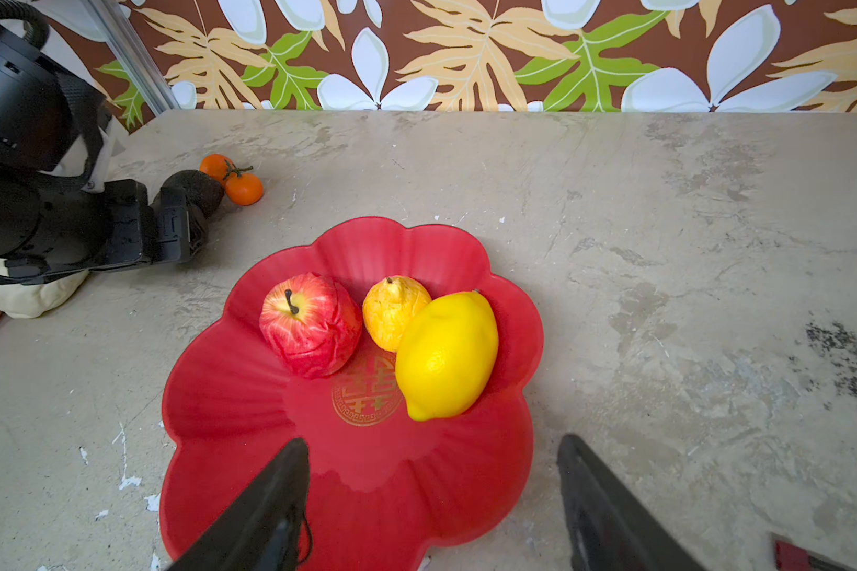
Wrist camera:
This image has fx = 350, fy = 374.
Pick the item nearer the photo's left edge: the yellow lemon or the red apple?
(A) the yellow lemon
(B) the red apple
(B)
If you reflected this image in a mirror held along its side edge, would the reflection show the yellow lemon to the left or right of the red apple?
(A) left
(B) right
(A)
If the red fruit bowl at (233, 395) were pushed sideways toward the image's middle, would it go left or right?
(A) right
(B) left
(A)
